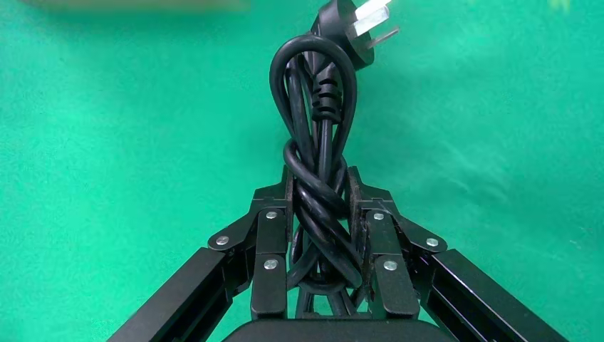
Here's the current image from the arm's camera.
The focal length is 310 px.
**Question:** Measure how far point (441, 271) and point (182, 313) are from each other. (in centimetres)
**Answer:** The straight-line distance between point (441, 271) and point (182, 313) is 7.7 centimeters.

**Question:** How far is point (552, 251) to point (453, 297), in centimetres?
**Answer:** The vector from point (552, 251) to point (453, 297) has a length of 19.7 centimeters.

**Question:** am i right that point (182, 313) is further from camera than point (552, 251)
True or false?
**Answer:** False

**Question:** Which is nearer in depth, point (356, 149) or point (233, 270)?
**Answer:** Of the two, point (356, 149) and point (233, 270), the one nearest the camera is point (233, 270).

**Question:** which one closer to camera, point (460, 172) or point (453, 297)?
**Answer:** Of point (460, 172) and point (453, 297), the camera is closer to point (453, 297).

